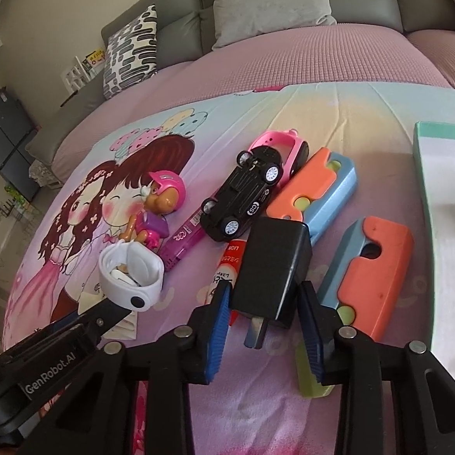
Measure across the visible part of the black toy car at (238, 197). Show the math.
Real size ~ 7.4 cm
Endpoints: (210, 236), (275, 149)
Size in the image = sqrt((275 - 210)**2 + (236 - 149)**2) = 109 px
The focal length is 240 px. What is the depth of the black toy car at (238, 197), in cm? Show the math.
Distance = focal length * real size / size in the image = 240 * 7.4 / 109 = 16.3 cm
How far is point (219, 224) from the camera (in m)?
0.15
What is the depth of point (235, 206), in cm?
15.5
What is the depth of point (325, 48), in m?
0.37
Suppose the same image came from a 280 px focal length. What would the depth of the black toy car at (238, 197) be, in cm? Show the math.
Distance = focal length * real size / size in the image = 280 * 7.4 / 109 = 19.0 cm
